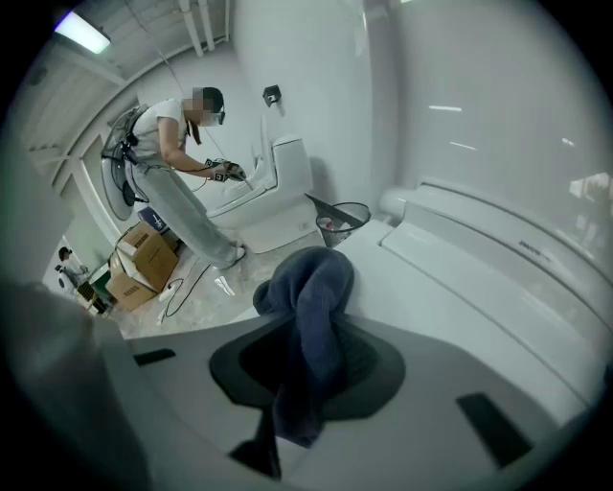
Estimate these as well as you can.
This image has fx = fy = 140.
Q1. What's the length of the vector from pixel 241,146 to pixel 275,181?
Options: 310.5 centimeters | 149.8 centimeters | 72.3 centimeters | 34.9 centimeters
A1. 149.8 centimeters

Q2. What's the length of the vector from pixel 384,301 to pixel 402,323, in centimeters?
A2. 2.4 centimeters

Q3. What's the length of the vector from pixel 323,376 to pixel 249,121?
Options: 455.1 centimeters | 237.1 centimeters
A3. 237.1 centimeters

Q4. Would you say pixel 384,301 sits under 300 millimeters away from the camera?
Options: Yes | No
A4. Yes

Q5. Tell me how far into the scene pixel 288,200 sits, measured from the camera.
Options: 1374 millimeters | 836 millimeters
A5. 836 millimeters

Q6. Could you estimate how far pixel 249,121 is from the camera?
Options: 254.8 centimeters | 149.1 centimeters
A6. 149.1 centimeters

